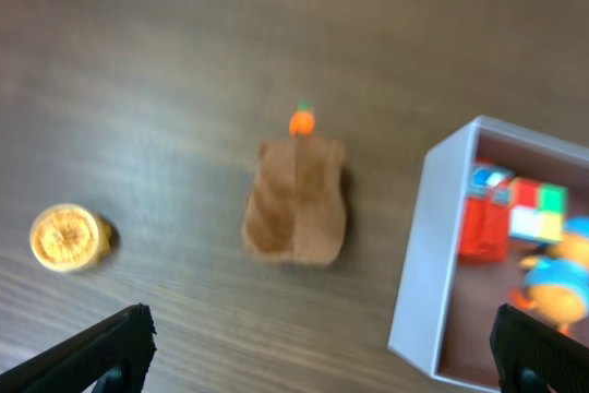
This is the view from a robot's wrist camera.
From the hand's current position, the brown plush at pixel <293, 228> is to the left.
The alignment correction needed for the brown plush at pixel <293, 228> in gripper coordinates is 0.8 inches to the left and 2.2 inches down.
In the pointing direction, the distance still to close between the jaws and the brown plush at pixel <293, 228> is 5.6 inches.
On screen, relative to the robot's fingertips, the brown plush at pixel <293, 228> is higher.
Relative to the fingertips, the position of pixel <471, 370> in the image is lower.
